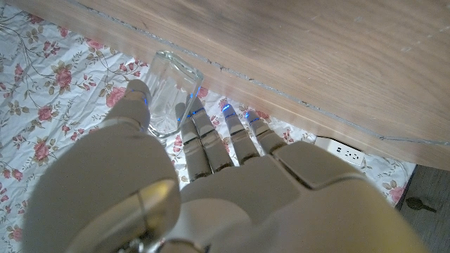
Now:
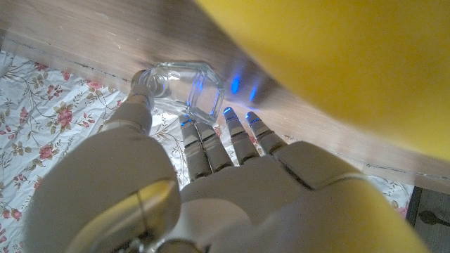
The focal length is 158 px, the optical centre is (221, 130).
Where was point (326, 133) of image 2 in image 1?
[357, 89]
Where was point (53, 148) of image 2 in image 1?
[53, 110]
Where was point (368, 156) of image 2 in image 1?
[390, 122]
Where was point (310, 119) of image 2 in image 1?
[350, 64]
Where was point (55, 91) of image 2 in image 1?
[52, 48]
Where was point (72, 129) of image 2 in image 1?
[71, 91]
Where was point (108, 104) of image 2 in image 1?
[110, 67]
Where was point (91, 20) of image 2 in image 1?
out of view
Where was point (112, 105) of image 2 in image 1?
[114, 68]
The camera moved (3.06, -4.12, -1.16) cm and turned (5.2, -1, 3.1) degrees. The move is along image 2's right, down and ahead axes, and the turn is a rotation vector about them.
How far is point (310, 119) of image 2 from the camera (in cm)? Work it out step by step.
In image 1: (350, 64)
Lens distortion: small, but non-square pixels can throw off triangulation
Estimated depth ≈ 16.8 cm
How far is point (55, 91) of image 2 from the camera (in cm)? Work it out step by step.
In image 1: (52, 48)
Lens distortion: small, but non-square pixels can throw off triangulation
Estimated depth ≈ 55.5 cm
